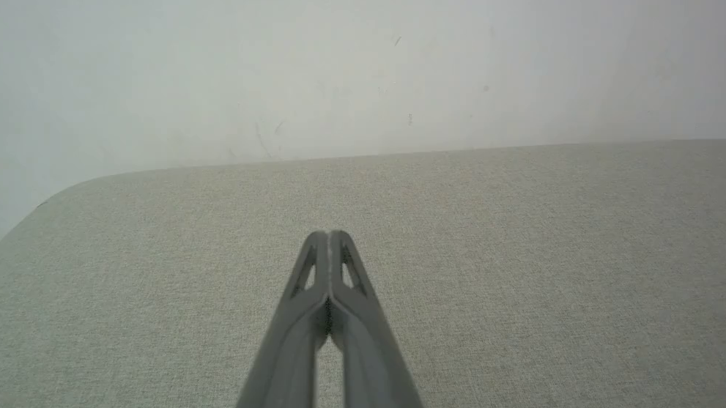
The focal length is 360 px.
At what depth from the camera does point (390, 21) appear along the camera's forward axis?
0.527m

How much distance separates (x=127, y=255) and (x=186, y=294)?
0.317 ft

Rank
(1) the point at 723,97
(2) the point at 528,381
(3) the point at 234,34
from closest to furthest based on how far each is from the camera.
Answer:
(2) the point at 528,381 < (3) the point at 234,34 < (1) the point at 723,97

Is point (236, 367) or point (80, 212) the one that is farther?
point (80, 212)

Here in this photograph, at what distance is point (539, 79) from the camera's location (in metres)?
0.607

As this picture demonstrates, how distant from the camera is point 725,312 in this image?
26.0 cm

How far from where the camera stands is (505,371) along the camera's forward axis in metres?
0.230

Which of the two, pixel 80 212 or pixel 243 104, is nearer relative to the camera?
pixel 80 212

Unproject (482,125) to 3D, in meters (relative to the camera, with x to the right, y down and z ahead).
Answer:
(0.211, -0.139, 0.648)

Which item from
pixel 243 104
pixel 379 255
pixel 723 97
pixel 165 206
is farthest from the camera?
pixel 723 97

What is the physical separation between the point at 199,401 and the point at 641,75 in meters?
0.785

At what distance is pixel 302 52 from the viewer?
21.30 inches

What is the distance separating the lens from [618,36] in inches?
22.70

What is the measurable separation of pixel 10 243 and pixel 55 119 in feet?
0.976

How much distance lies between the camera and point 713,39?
594 mm

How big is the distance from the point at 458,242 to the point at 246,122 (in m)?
0.437

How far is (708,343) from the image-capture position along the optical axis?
0.242 metres

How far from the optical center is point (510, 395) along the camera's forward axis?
0.721ft

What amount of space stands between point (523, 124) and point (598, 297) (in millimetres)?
453

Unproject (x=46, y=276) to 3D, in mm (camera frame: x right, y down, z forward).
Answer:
(-298, 69, 314)

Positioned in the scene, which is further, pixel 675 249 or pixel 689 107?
pixel 689 107

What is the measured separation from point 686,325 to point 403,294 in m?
0.194

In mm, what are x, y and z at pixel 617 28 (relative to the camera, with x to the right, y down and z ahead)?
(403, -279, 568)
